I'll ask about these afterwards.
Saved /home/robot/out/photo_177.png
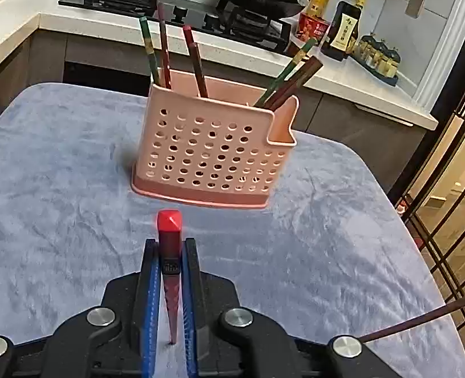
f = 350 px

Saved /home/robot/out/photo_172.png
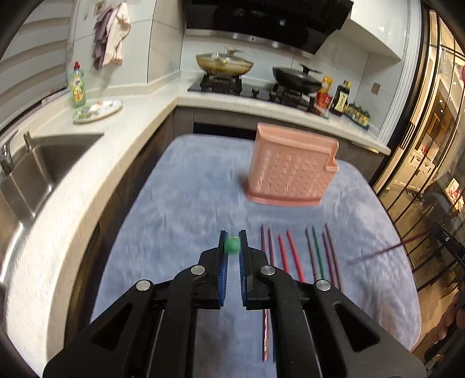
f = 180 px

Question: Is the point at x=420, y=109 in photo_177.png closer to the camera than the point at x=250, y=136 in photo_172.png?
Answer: No

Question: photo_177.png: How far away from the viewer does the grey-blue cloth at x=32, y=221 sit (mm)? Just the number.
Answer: 324

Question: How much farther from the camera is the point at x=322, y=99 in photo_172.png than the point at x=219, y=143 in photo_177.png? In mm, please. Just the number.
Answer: 642

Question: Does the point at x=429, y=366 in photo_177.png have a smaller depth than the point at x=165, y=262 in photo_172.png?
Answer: No

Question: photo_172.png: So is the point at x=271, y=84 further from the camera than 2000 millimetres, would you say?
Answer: No

